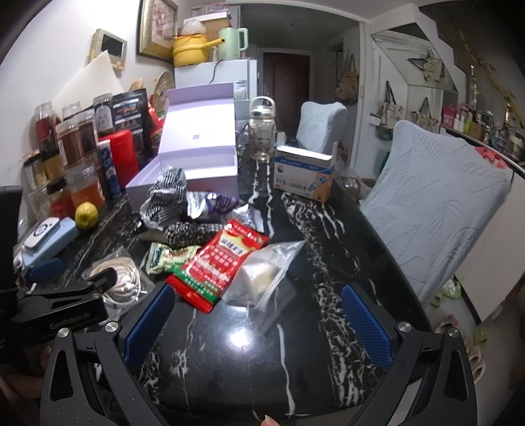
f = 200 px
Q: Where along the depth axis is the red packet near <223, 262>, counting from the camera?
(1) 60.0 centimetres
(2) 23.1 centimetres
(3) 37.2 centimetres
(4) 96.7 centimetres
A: 2
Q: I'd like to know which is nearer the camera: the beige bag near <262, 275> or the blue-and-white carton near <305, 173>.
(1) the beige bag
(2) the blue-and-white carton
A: 1
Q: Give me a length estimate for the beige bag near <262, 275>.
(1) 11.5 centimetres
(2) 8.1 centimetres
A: 2
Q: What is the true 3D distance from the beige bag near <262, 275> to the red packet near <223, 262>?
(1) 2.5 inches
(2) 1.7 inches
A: 1
